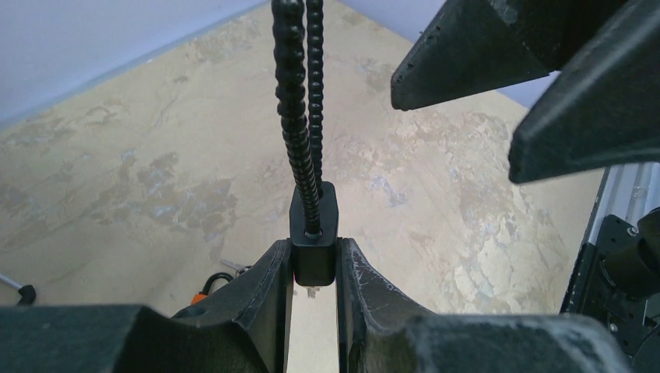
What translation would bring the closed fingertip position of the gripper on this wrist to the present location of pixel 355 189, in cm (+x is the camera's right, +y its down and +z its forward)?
(3.6, -2.6, 32.0)

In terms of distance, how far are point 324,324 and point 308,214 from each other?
285 millimetres

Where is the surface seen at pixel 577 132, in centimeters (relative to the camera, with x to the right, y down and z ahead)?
(5.0, -1.2, 6.9)

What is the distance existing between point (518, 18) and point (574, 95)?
0.241 feet

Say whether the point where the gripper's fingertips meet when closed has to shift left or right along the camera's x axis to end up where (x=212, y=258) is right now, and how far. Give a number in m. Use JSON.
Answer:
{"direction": "left", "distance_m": 0.134}

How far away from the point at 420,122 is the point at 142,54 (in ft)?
1.563

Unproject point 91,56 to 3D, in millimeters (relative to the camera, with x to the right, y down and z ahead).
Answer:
(-363, -199, 492)

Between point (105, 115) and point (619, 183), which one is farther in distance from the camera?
point (619, 183)

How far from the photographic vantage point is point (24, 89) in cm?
45.0

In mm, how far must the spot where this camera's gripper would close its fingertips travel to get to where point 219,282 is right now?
263

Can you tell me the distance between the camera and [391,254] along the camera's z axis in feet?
1.389

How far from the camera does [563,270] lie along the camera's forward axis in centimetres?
45.0

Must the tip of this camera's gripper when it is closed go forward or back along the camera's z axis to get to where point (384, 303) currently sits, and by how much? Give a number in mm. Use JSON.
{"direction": "back", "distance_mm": 69}

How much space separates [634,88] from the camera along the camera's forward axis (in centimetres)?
6.6

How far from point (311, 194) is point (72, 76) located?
56.1 cm

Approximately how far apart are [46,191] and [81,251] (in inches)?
3.85

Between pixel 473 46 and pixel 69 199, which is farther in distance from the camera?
pixel 69 199

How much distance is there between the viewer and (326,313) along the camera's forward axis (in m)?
0.372

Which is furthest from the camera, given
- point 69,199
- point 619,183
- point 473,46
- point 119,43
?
point 619,183

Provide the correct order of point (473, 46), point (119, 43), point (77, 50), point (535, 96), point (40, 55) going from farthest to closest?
point (535, 96) → point (119, 43) → point (77, 50) → point (40, 55) → point (473, 46)

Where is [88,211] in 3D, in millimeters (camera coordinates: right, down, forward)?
(-291, 26, 391)

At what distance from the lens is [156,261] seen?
373 millimetres

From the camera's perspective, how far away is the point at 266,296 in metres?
0.087

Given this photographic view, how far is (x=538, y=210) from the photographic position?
1.638ft

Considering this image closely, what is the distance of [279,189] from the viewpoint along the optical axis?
448 mm

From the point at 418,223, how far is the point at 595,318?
0.240 m

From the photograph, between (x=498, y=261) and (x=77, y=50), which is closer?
(x=498, y=261)
